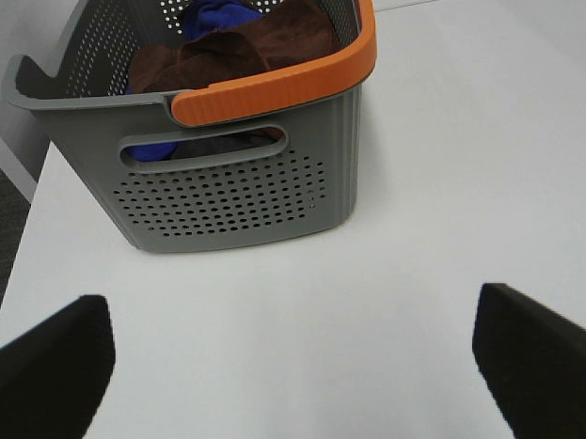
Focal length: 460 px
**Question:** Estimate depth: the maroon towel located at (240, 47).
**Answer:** 49.1 centimetres

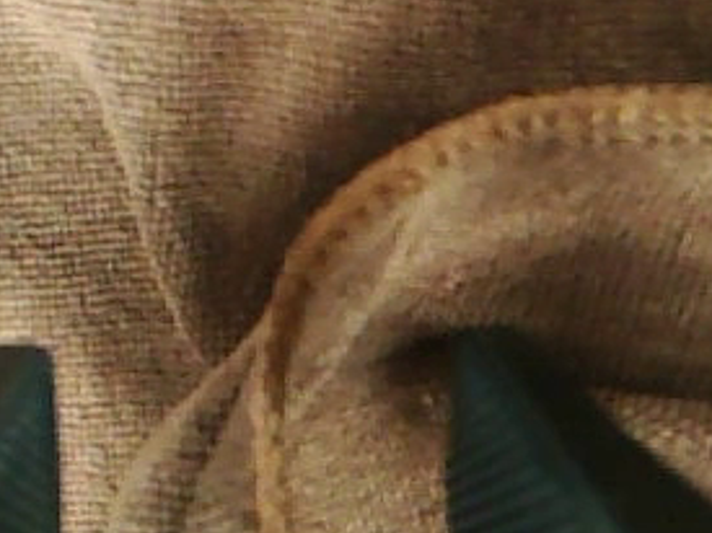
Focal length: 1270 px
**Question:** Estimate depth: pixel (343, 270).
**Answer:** 11.8 centimetres

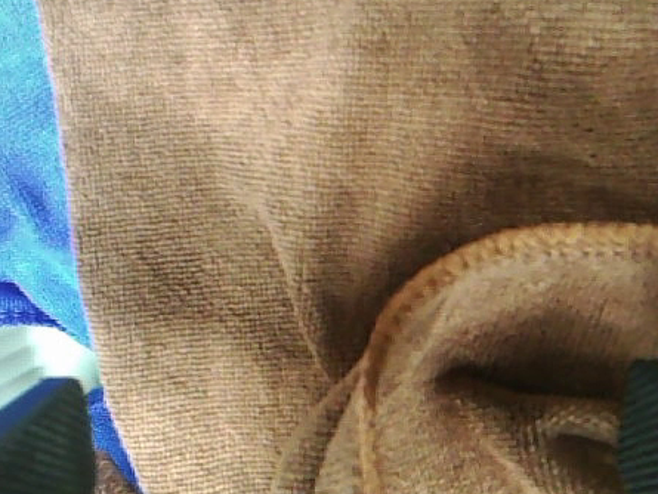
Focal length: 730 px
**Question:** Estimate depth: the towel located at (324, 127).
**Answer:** 14.0 centimetres

